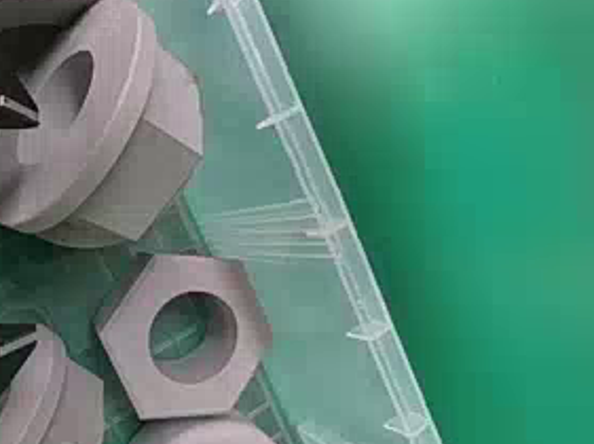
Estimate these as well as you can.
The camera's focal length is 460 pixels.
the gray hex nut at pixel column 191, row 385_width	0.093 m
